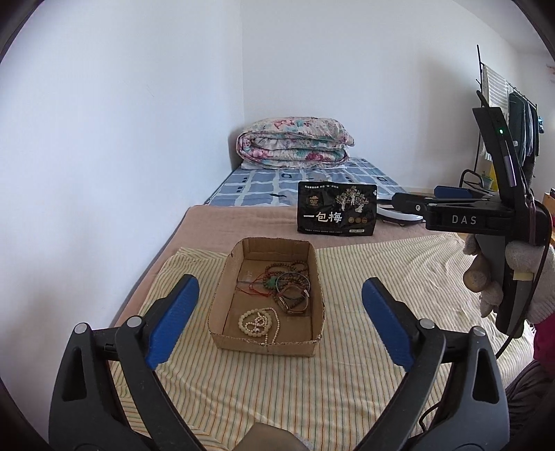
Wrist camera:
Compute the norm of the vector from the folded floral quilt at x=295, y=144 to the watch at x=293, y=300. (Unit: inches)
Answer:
~43 in
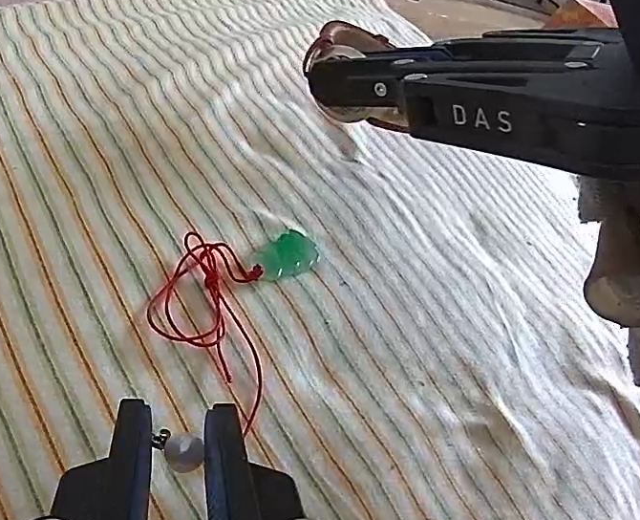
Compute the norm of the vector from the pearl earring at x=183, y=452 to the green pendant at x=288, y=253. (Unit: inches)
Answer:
~3 in
